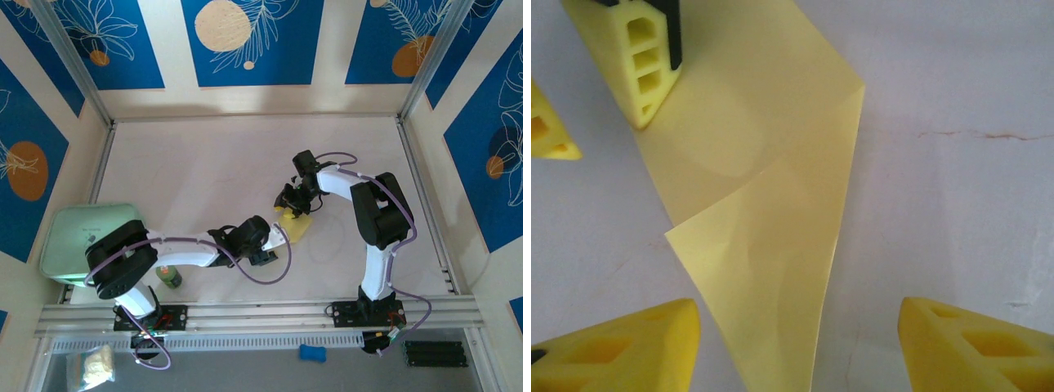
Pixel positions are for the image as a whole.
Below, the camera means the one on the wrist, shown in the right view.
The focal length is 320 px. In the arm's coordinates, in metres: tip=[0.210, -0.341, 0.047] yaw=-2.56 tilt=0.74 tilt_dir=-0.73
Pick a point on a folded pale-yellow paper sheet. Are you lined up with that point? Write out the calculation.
Folded pale-yellow paper sheet: pixel (776, 204)
Going straight down, the gripper lands at: (815, 307)
Error right in the picture: about -0.016 m
Error up in the picture: about 0.040 m
Picture right, in the arm's axes = (cos(yaw), sin(yaw)) = (cos(-2.56), sin(-2.56)) = (-0.836, -0.549)
Picture up, in the arm's axes = (-sin(yaw), cos(yaw)) = (0.549, -0.836)
Move = error right * picture right + error up * picture up = -0.016 * (-0.836, -0.549) + 0.040 * (0.549, -0.836) = (0.035, -0.025) m
Target = tip + move = (0.210, -0.341) + (0.035, -0.025) = (0.245, -0.366) m
Distance to move = sqrt(0.035^2 + (-0.025)^2) = 0.043 m
Lined up (within 0.02 m)? 0.043 >= 0.02, so no
